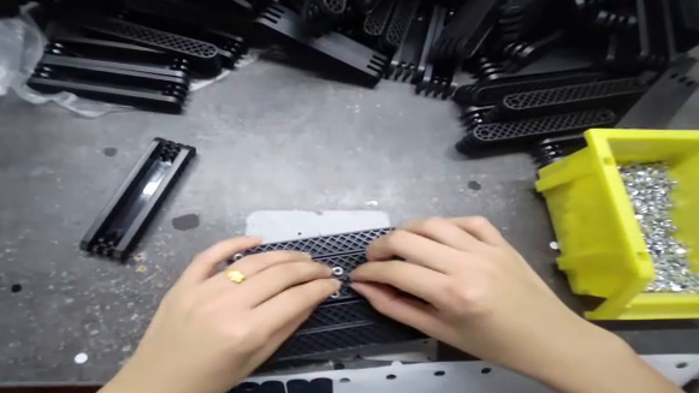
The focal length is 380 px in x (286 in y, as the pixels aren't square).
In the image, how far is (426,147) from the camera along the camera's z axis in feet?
1.23

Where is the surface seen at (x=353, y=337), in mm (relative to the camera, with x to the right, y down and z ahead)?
(2, 126, 256)

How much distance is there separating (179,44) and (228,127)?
10.3cm

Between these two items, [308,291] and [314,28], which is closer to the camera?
[308,291]

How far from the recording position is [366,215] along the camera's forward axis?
33.3 centimetres

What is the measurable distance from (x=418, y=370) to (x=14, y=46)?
44.9 cm

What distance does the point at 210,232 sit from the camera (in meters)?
0.30

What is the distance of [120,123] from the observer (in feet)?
1.05

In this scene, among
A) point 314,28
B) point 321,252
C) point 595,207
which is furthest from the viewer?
point 314,28

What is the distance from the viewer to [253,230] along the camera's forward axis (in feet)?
1.00

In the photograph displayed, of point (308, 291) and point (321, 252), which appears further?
point (321, 252)

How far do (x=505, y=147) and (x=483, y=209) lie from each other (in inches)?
3.43

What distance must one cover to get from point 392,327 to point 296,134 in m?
0.23

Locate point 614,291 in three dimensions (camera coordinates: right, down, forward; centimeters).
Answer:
(18.0, 8.8, 29.1)

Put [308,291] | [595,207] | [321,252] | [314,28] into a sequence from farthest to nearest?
[314,28], [595,207], [321,252], [308,291]

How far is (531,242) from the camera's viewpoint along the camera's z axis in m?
0.35

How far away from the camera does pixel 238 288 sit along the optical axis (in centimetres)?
20.4

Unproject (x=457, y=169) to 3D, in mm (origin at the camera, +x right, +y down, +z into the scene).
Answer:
(96, -32, 371)

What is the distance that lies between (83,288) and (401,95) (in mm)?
362

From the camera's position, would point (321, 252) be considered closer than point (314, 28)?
Yes

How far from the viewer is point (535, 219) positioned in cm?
36.5

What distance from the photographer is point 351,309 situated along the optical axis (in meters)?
0.26

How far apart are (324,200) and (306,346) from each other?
152 mm
